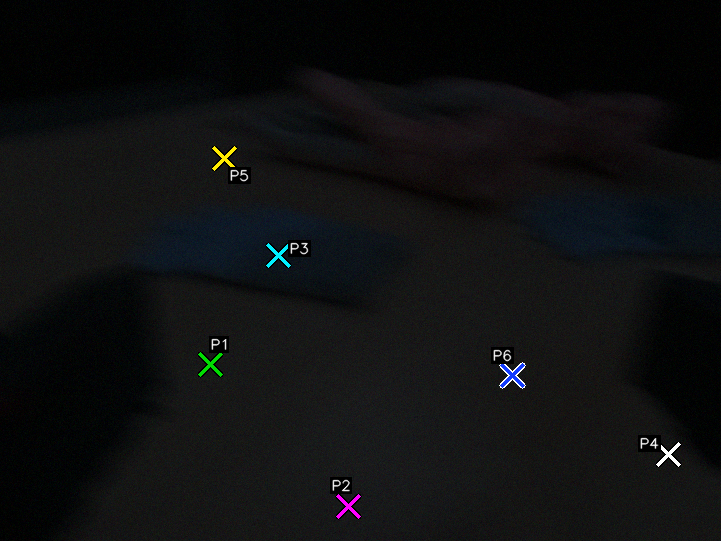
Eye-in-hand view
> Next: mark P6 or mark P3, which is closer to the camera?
Mark P6 is the nearer one.
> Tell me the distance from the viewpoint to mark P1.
Close to 19.0 cm.
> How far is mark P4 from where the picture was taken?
The depth is 16.0 cm.
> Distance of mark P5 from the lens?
The camera is 39.2 cm from mark P5.
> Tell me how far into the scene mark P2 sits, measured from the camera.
Looks like 14.2 cm.
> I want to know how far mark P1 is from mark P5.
The distance is about 24.4 cm.
